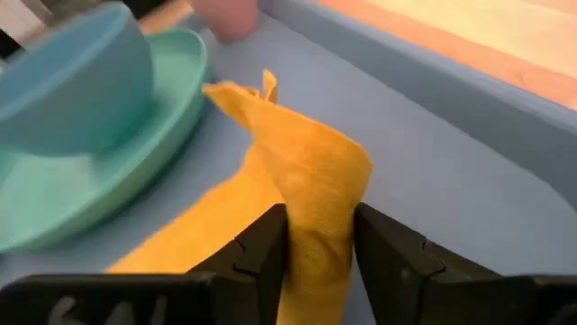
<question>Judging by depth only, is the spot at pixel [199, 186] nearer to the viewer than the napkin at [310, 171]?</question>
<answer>no</answer>
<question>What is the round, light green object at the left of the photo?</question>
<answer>A plate</answer>
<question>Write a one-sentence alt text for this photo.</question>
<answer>A black gripper pinches a yellow-orange cloth above a grey-blue surface, with a blue bowl on a green plate nearby.</answer>
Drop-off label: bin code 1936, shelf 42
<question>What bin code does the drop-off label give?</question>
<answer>The label gives bin code 1936.</answer>
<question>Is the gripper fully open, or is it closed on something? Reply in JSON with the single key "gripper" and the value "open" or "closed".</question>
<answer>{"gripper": "closed"}</answer>
